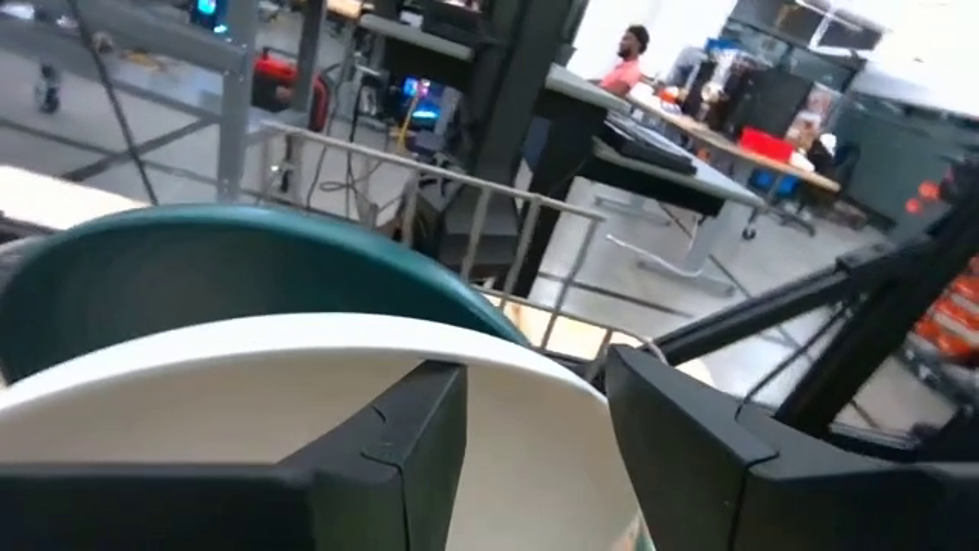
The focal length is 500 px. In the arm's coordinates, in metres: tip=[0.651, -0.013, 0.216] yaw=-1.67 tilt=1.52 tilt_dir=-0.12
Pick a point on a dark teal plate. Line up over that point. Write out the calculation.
Dark teal plate: pixel (230, 268)
Where the gripper would land: (538, 368)
Gap right in the picture ~ -0.086 m
Gap up in the picture ~ 0.043 m
Picture right, in the arm's axes = (cos(yaw), sin(yaw)) = (cos(-1.67), sin(-1.67)) = (-0.099, -0.995)
Picture up, in the arm's axes = (-sin(yaw), cos(yaw)) = (0.995, -0.099)
Move = gap right * picture right + gap up * picture up = -0.086 * (-0.099, -0.995) + 0.043 * (0.995, -0.099) = (0.051, 0.081) m
New position = tip + move = (0.651, -0.013) + (0.051, 0.081) = (0.702, 0.068) m
Length of the move = sqrt(0.051**2 + 0.081**2) = 0.096 m
Lined up to begin with (within 0.02 m)? 0.096 >= 0.02, so no
